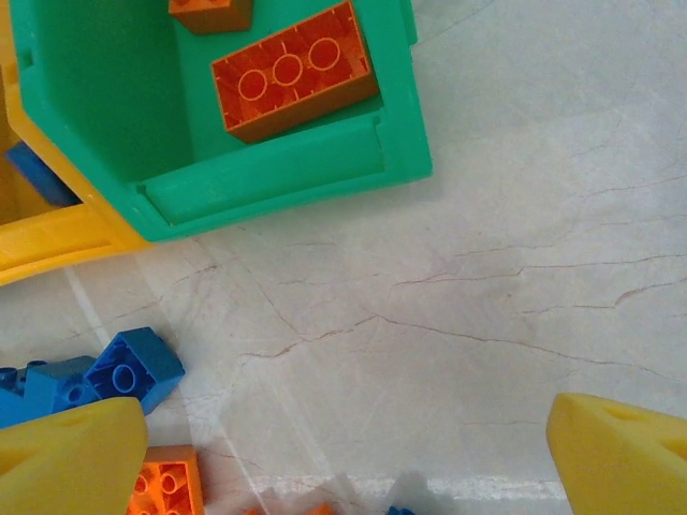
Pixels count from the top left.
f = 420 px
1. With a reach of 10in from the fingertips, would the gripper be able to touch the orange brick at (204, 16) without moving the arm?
Yes
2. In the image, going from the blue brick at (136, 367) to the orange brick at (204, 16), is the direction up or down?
up
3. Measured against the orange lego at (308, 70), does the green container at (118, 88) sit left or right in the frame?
left
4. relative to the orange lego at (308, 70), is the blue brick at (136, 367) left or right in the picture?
left
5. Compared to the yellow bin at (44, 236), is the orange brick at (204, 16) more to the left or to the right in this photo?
right
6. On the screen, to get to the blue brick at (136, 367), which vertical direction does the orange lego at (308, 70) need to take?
down
